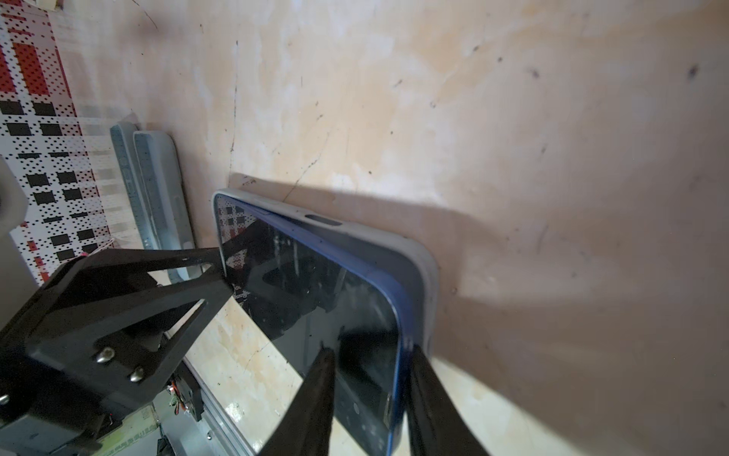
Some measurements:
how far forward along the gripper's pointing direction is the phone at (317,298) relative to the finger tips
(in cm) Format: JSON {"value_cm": 1.6}
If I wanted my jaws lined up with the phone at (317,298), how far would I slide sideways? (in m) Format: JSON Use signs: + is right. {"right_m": -0.019}
